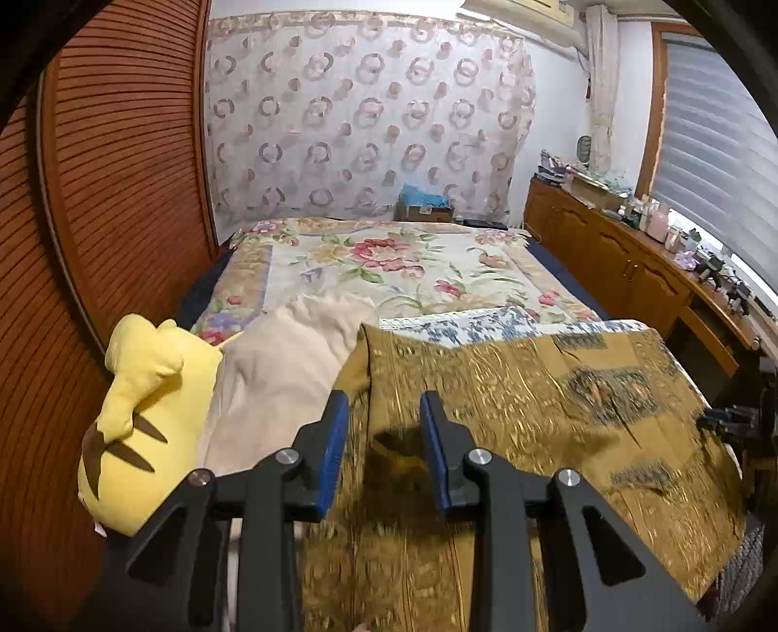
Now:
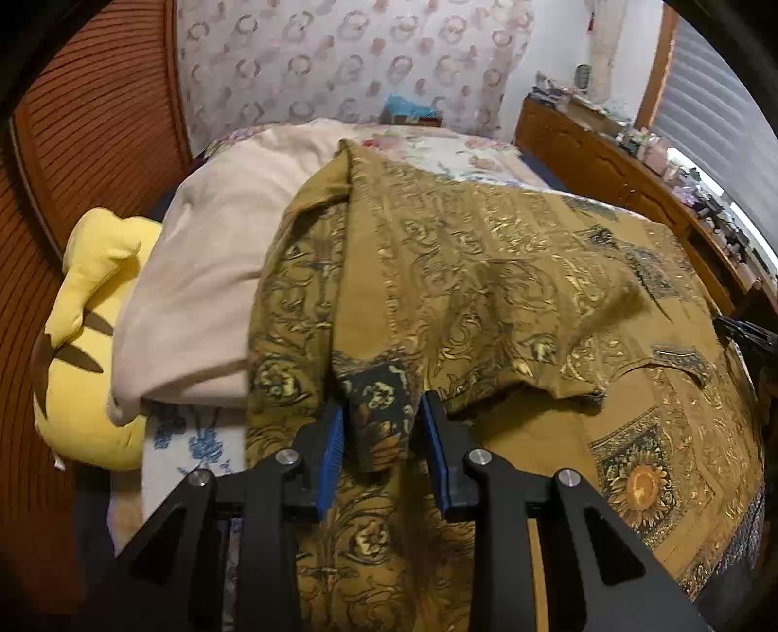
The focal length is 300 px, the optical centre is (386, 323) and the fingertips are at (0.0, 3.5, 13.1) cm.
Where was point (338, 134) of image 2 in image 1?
[359, 315]
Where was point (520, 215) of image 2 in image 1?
[508, 372]
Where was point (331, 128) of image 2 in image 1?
[353, 304]
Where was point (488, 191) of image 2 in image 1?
[483, 353]
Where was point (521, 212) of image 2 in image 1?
[510, 369]
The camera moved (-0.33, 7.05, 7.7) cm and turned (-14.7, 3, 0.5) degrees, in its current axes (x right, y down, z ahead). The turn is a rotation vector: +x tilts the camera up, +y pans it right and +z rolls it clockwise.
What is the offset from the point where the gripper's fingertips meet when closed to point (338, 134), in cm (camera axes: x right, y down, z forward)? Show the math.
Same point in image 1: (359, 315)
Lens distortion: too large to triangulate
Depth ≈ 21.6 cm
Right of the camera ≈ -4.1 cm
Down from the camera ≈ -16.0 cm
Offset = (right, down, depth) − fingertips = (-4.1, -16.0, 21.6) − (0.0, 3.5, 13.1) = (-4.1, -19.5, 8.5) cm
Between the fingers? no
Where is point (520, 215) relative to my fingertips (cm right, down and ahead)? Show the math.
Same point in image 1: (508, 372)
Lens distortion: too large to triangulate
Depth ≈ 23.6 cm
Right of the camera ≈ 12.0 cm
Down from the camera ≈ -9.6 cm
Offset = (right, down, depth) − fingertips = (12.0, -9.6, 23.6) − (0.0, 3.5, 13.1) = (12.0, -13.1, 10.5) cm
Between the fingers? no
